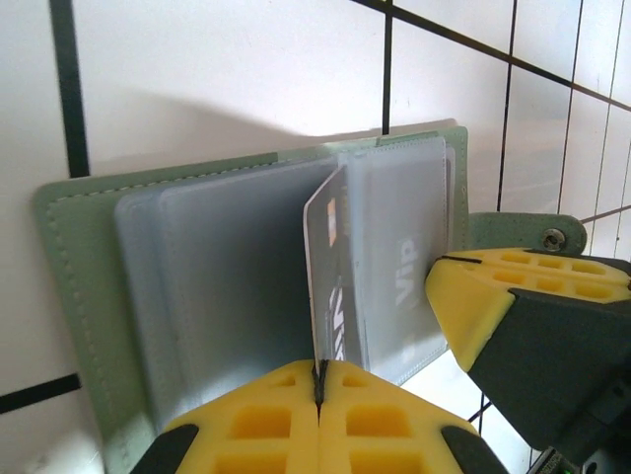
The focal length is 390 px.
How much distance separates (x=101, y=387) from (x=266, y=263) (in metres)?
0.048

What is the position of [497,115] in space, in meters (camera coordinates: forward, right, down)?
(0.197, 0.093, -0.063)

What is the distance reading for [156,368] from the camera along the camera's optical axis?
95 millimetres

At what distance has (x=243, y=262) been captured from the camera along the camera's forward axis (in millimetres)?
102

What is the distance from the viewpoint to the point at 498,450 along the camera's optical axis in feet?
0.869

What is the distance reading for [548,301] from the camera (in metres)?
0.118

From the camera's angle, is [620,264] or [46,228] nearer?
[46,228]

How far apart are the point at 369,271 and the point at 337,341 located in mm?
29

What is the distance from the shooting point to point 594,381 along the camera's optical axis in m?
0.116

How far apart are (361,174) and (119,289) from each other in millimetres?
78

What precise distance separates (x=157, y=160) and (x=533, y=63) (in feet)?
0.723

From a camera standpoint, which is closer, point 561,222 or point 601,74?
point 561,222

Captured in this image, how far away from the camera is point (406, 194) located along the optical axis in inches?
5.69

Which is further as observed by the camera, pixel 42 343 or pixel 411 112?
pixel 411 112

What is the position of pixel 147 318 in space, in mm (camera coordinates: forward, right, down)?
(91, -39, 19)

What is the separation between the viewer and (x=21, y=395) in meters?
0.079

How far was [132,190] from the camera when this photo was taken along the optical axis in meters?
0.086

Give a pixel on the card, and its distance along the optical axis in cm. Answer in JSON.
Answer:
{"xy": [330, 286], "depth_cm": 11.0}
